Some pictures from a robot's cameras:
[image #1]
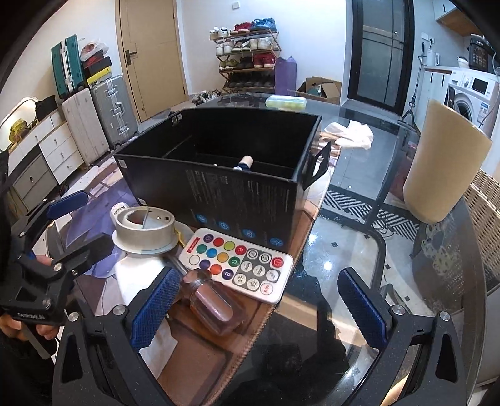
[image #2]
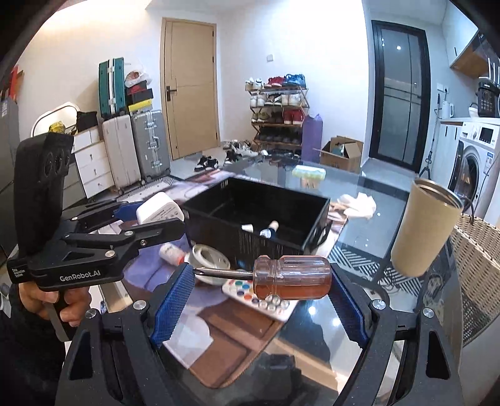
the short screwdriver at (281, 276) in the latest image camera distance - 103mm
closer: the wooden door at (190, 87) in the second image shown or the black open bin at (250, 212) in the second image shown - the black open bin
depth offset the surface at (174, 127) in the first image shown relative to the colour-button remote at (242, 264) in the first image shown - 69mm
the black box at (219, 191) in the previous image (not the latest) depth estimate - 118mm
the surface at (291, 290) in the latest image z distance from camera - 102mm
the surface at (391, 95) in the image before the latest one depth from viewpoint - 1615mm
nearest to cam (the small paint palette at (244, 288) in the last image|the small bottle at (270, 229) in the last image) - the small paint palette
